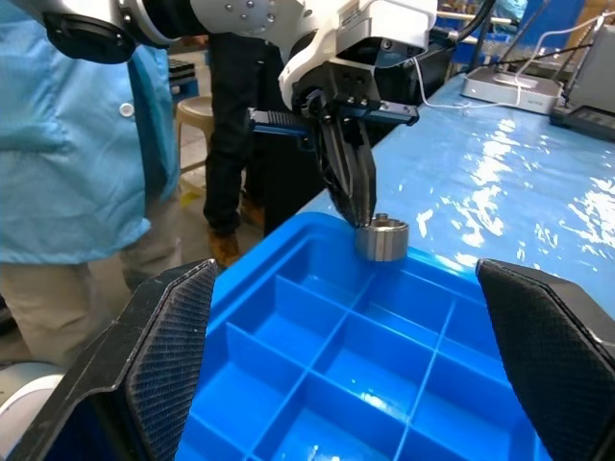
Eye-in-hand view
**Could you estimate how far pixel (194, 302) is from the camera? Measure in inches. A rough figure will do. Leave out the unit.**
3

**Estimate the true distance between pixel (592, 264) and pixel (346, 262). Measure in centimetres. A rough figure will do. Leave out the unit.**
27

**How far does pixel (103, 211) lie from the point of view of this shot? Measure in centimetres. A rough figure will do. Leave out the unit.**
54

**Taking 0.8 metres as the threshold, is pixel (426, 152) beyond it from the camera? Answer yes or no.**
No

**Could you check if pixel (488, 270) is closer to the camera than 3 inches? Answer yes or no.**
No

